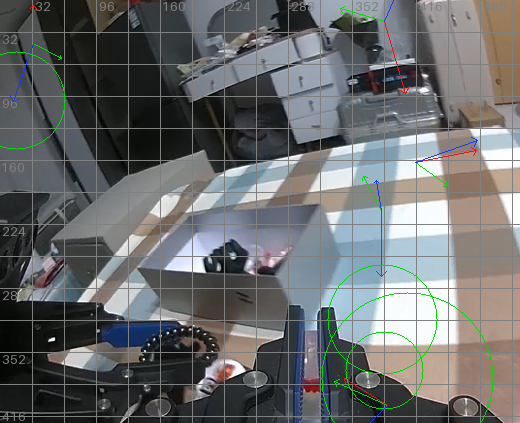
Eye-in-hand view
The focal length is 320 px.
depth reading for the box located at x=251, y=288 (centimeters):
23
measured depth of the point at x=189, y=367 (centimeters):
16
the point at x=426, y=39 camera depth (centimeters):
129
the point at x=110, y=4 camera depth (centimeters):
199
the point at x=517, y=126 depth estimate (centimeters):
122
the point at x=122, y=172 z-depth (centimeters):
269
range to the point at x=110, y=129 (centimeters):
244
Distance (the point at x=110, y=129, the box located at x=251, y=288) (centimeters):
266
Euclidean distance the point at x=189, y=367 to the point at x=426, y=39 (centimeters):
172
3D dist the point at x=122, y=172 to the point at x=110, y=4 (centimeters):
150
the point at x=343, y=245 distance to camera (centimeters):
32
